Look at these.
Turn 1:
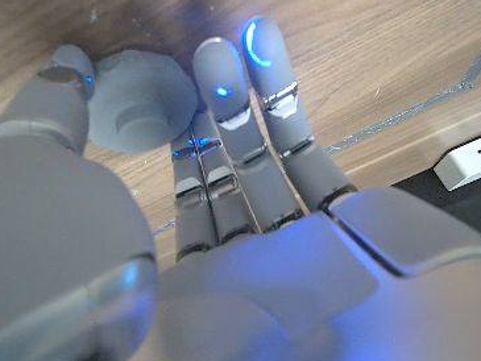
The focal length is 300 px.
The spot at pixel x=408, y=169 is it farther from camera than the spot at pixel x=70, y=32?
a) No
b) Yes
b)
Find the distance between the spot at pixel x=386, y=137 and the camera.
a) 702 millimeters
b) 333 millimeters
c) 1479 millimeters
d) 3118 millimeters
b)
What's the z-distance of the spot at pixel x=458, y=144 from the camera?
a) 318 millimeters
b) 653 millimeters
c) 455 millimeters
c)
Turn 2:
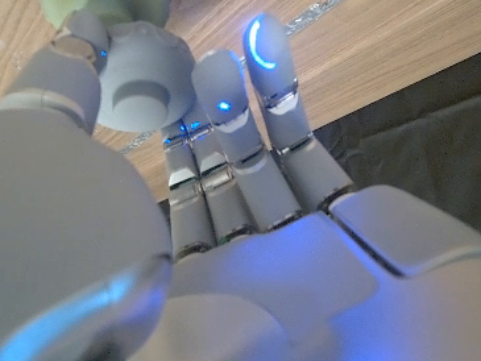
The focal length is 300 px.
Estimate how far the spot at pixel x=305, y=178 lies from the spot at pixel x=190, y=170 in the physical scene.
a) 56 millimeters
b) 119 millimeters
a)
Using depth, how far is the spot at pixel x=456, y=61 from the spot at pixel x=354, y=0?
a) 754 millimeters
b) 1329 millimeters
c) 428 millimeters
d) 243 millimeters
d)
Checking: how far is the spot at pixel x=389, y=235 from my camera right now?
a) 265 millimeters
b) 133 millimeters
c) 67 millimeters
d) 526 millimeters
c)
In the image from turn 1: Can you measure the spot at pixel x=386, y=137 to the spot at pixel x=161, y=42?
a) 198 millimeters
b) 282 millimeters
b)
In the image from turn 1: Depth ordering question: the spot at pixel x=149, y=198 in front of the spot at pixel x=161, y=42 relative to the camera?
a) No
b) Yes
a)
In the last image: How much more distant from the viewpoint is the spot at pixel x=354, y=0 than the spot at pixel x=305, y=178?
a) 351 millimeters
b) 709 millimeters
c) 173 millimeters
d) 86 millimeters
c)
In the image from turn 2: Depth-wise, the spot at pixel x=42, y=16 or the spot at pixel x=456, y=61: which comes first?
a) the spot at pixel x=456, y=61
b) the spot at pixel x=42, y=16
b)
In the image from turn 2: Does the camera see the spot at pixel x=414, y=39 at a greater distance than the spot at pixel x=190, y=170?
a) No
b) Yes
b)
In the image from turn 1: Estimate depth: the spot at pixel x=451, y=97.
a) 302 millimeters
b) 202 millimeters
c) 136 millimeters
a)
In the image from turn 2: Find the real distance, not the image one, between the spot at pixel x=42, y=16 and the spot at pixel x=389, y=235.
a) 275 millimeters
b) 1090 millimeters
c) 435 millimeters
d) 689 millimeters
a)
